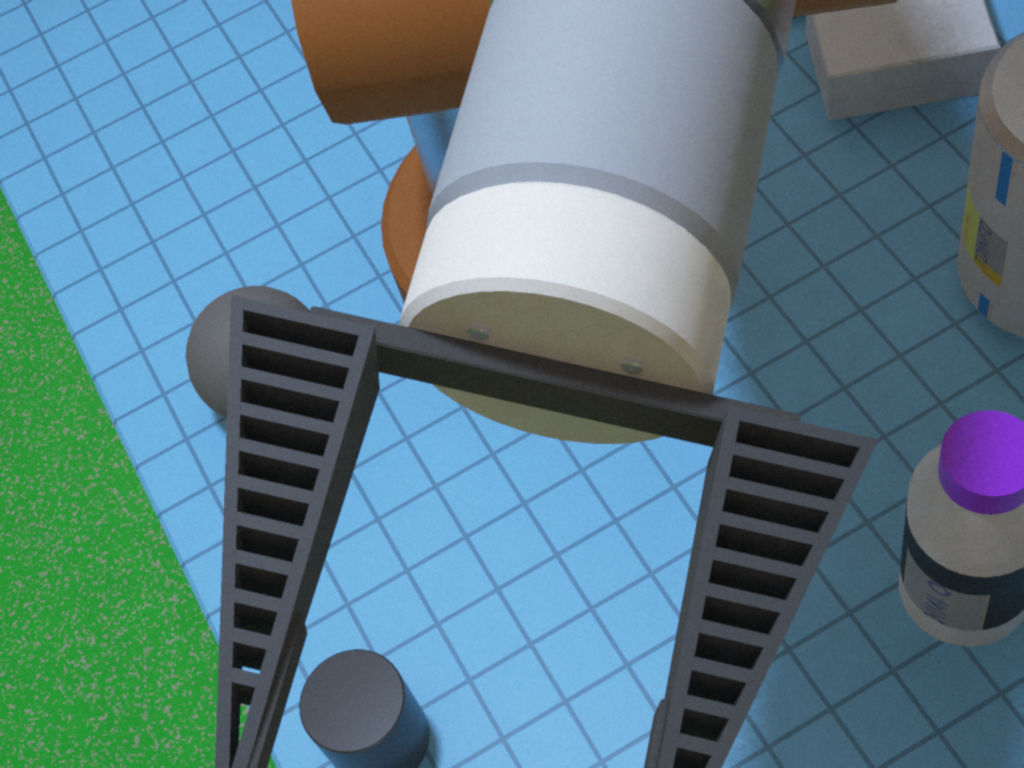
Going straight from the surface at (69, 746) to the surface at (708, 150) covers 135.2 cm.
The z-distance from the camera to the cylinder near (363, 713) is 54.5 cm.
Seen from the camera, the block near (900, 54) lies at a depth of 67.0 cm.
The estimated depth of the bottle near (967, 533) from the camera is 50.1 cm.
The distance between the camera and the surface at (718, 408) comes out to 34.5 cm.
